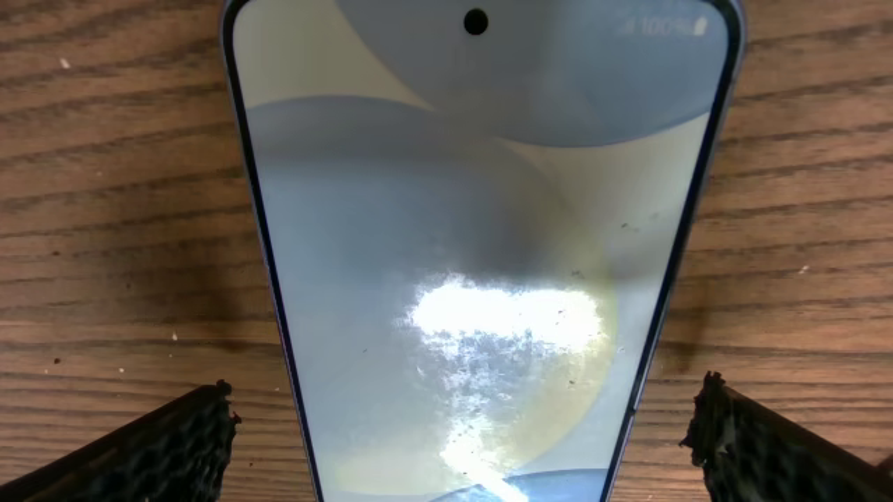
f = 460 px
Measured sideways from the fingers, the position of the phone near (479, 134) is 0.6 centimeters to the right.
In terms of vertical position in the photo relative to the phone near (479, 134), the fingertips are further down.
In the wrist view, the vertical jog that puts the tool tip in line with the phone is 5.8 centimeters up.
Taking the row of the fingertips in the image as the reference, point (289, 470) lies below it.
